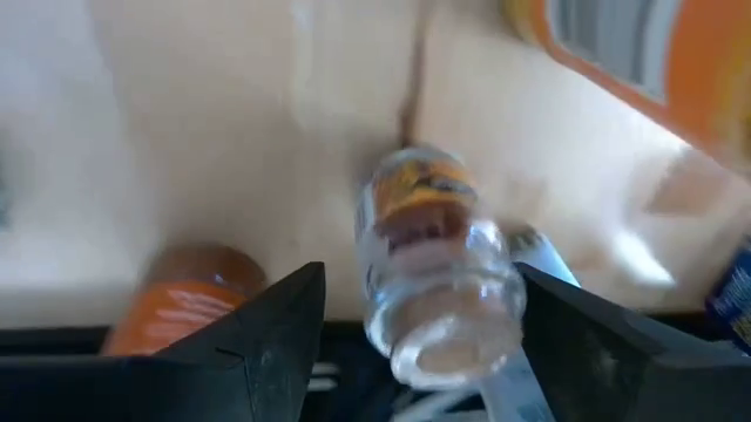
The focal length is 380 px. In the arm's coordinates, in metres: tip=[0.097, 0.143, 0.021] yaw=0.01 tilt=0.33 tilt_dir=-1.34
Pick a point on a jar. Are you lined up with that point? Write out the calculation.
Jar: at (441, 280)
Spot straight below the gripper: (419, 276)
Error right in the picture ≈ 0.000 m
Error up in the picture ≈ 0.024 m
Picture right, in the arm's axes = (cos(yaw), sin(yaw)) = (cos(0.01), sin(0.01)) = (1.000, 0.010)
Picture up, in the arm's axes = (-sin(yaw), cos(yaw)) = (-0.010, 1.000)
Move = error right × picture right + error up × picture up = 0.000 × (1.000, 0.010) + 0.024 × (-0.010, 1.000) = (0.000, 0.024) m
Target = tip + move = (0.097, 0.143) + (0.000, 0.024) = (0.097, 0.167) m
Length of the move = √(0.000² + 0.024²) = 0.024 m
Lined up (within 0.02 m)? 0.024 ≥ 0.02, so no
